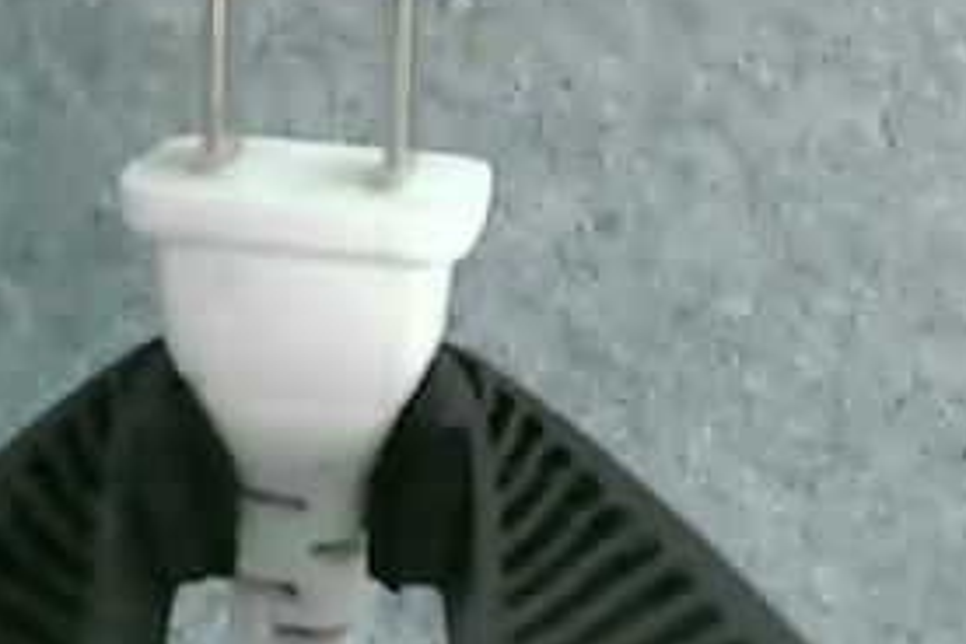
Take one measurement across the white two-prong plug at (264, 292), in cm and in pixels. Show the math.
Physical size ≈ 2.3 cm
Endpoints: (155, 257), (439, 348)
Apparent size = √((439 - 155)² + (348 - 257)²) = 298 px
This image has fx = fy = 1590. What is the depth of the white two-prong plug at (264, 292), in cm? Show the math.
Depth = focal length × physical size / apparent size = 1590 × 2.3 / 298 = 12.3 cm
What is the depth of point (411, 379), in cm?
12.2
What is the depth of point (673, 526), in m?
0.11
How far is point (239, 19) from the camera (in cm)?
28.6
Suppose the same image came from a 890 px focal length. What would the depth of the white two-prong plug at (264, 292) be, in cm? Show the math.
Depth = focal length × physical size / apparent size = 890 × 2.3 / 298 = 6.9 cm
